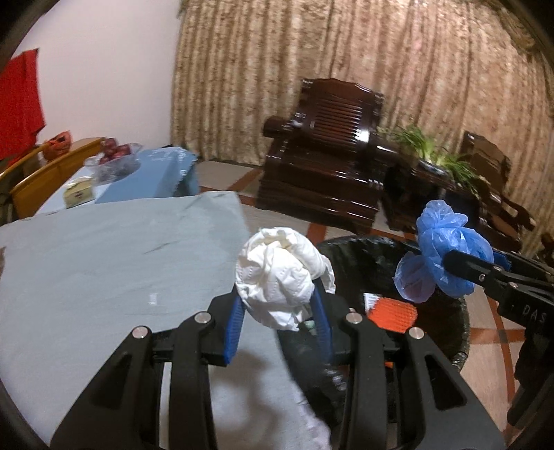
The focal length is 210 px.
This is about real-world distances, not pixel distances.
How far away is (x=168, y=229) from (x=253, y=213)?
1024 millimetres

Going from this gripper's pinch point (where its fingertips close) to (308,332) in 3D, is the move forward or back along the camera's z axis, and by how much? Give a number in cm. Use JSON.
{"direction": "forward", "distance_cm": 11.0}

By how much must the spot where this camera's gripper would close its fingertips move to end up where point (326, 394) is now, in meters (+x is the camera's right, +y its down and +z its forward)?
(0.051, 0.143, 0.041)

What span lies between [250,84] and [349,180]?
4.792 ft

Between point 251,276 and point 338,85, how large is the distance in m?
1.90

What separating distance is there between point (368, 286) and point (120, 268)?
50.9 cm

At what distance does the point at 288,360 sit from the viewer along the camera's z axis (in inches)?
8.41

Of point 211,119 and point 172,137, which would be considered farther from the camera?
point 172,137

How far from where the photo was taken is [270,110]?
74.40 inches

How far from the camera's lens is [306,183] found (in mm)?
1291

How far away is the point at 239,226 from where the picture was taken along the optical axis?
1.402 ft

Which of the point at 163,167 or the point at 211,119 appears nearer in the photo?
the point at 163,167

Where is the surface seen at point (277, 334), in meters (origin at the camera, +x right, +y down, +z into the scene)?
(-0.003, 0.132, 0.242)

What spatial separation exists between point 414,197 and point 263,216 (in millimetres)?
1094

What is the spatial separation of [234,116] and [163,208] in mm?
1886

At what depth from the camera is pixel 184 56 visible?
1671 mm

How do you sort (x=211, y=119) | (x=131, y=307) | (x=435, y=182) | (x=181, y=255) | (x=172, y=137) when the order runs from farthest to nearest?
1. (x=172, y=137)
2. (x=211, y=119)
3. (x=435, y=182)
4. (x=181, y=255)
5. (x=131, y=307)

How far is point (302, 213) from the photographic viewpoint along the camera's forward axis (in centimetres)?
143.8

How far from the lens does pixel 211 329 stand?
0.07 metres

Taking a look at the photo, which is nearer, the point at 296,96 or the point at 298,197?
the point at 298,197

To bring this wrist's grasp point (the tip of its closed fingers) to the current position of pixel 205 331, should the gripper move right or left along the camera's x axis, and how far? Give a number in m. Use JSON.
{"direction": "left", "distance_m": 0.027}

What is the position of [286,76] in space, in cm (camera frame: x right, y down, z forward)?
(6.4, -141.4, 162.9)

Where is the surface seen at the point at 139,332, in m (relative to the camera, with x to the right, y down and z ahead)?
(-0.053, 0.039, 0.061)

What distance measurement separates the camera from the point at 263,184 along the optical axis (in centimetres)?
138.6

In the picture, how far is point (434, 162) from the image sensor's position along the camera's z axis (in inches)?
47.68

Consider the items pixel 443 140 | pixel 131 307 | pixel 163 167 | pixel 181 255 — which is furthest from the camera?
pixel 443 140

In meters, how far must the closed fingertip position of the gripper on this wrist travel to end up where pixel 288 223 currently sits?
1.26
